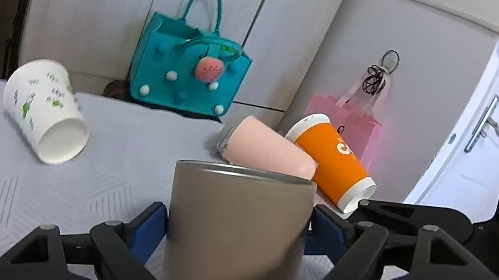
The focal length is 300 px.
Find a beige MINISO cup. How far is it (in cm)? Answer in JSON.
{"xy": [236, 223], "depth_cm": 11.8}
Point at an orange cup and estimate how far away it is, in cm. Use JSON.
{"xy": [342, 177], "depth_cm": 37.7}
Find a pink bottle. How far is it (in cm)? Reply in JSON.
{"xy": [250, 145], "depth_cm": 33.8}
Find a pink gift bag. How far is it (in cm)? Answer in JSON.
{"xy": [353, 115], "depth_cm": 94.2}
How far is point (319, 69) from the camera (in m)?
1.210
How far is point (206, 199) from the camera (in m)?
0.121
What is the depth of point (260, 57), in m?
1.073
